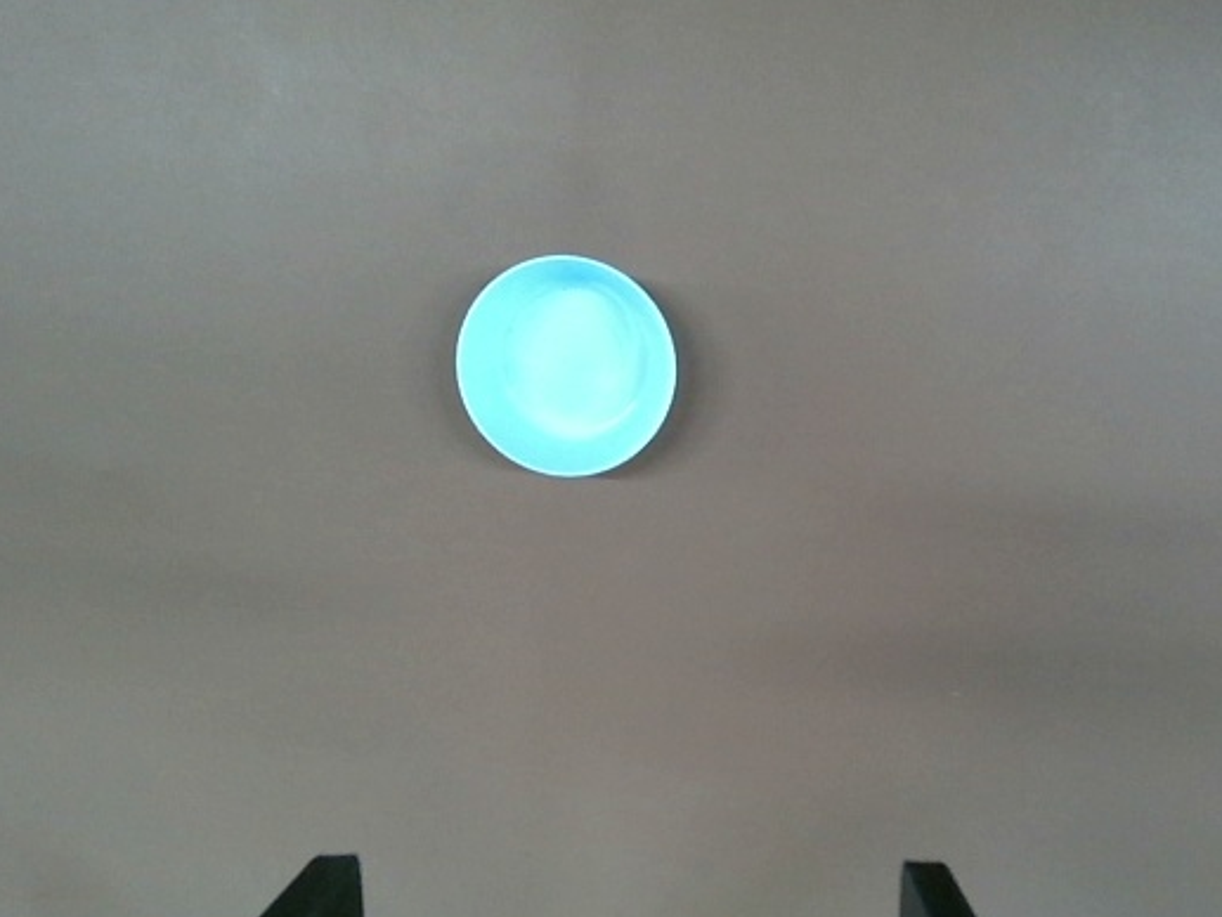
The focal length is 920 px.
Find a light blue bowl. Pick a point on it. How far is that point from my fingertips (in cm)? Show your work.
Where the fingertips would meet: at (640, 882), depth: about 16.4 cm
Light blue bowl: at (566, 346), depth: about 53.6 cm
Ahead = object depth - fingertip depth = 53.6 - 16.4 = 37.2 cm
Right of the fingertips: about -6.8 cm
Down from the fingertips: about -17.9 cm
Total distance = sqrt(ahead^2 + right^2 + down^2) = sqrt(37.2^2 + (-6.8)^2 + (-17.9)^2) = 41.8 cm
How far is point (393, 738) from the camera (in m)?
0.614
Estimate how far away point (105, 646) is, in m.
0.592
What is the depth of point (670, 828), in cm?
63.7
